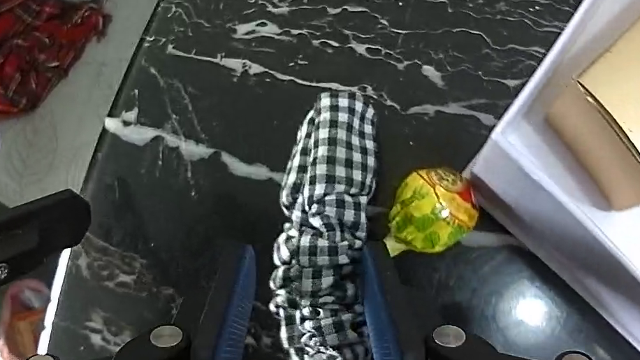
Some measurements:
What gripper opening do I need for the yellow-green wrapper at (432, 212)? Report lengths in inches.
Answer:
1.1 in.
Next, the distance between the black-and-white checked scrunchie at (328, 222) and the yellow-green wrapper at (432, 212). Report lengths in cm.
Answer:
3.4 cm.
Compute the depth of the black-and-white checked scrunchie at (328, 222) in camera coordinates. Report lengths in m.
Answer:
0.109 m.
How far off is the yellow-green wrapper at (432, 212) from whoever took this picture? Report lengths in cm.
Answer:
12.1 cm.
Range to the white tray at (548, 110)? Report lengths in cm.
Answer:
12.8 cm.
